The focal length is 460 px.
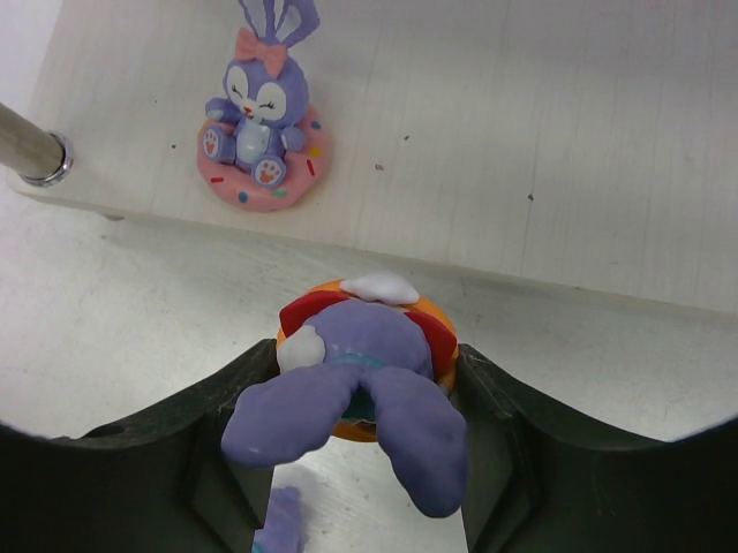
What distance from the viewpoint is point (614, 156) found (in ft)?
0.712

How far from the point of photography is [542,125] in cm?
22.2

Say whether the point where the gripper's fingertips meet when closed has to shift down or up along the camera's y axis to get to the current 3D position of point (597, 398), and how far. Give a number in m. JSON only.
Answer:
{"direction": "down", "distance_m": 0.052}

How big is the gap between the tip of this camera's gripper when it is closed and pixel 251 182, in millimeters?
94

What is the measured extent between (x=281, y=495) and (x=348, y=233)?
15.5 centimetres

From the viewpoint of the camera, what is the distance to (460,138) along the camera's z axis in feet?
0.731

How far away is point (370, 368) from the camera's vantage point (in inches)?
3.71

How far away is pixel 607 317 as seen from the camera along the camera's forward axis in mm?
267

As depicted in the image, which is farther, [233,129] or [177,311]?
[177,311]

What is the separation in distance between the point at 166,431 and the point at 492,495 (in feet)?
0.207

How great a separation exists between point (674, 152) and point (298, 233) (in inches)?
7.28

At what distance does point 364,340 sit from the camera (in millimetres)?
100

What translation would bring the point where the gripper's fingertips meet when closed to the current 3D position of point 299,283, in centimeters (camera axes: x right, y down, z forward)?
(-3.9, -1.3, 13.1)

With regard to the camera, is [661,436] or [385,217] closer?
[385,217]

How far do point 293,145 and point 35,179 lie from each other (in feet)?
0.465

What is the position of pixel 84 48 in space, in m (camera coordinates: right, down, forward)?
(-0.153, -0.123, 0.243)

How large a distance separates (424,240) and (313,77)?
10.3 centimetres

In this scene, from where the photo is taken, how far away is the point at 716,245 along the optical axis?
207mm

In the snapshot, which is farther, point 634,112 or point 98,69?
point 98,69

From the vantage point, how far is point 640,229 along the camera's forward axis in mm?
210

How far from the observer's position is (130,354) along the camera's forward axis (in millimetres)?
278

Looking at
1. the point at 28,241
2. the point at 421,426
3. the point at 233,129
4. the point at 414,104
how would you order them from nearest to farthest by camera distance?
the point at 421,426 → the point at 233,129 → the point at 414,104 → the point at 28,241

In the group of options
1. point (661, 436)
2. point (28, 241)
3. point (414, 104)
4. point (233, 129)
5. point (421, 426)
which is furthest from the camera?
point (28, 241)

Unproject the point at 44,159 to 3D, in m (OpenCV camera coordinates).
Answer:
(-0.158, -0.057, 0.219)

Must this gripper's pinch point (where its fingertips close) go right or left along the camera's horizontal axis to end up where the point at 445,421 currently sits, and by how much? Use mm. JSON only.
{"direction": "right", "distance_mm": 17}

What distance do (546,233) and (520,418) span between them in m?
0.151

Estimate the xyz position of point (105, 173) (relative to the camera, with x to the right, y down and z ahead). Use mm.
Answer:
(-133, -52, 229)
